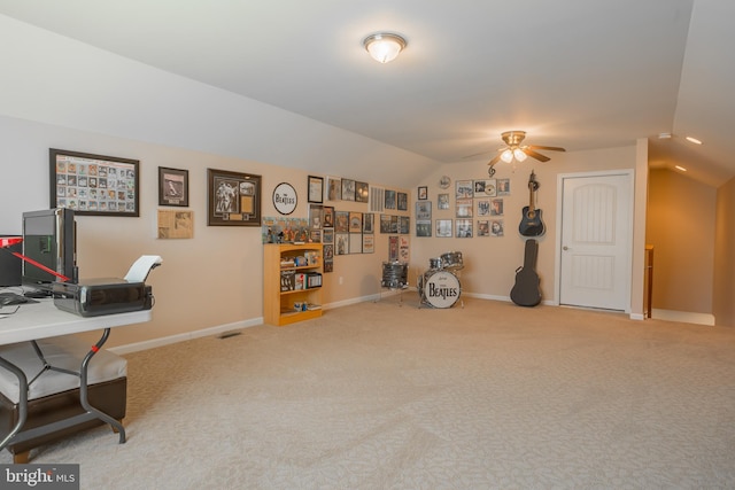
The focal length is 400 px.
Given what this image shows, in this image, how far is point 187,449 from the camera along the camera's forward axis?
223 centimetres

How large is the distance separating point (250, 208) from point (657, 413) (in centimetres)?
442

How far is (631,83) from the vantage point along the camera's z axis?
137 inches

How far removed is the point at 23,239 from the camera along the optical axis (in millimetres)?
2705

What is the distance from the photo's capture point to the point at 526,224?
659cm

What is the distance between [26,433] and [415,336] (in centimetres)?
345

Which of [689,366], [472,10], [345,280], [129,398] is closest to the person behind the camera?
[472,10]

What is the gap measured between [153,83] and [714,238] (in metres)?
8.67

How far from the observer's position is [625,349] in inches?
164

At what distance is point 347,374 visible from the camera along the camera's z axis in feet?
11.1

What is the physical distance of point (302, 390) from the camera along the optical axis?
304 centimetres

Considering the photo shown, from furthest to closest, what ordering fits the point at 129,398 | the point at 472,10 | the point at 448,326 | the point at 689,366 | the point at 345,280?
the point at 345,280, the point at 448,326, the point at 689,366, the point at 129,398, the point at 472,10

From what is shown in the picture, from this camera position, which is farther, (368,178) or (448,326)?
(368,178)

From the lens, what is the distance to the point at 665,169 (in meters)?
7.32

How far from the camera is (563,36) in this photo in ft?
8.85

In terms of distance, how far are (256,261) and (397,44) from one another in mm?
3301

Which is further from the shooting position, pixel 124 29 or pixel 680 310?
pixel 680 310

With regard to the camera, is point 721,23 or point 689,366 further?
point 689,366

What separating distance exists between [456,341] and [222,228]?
300cm

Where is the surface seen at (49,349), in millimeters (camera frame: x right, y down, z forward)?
(-1969, 648, 2477)

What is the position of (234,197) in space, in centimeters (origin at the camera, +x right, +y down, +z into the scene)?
(-160, -57, 480)

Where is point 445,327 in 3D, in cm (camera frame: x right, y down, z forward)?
(98, 105, 505)

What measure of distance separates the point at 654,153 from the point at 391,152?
3976 millimetres
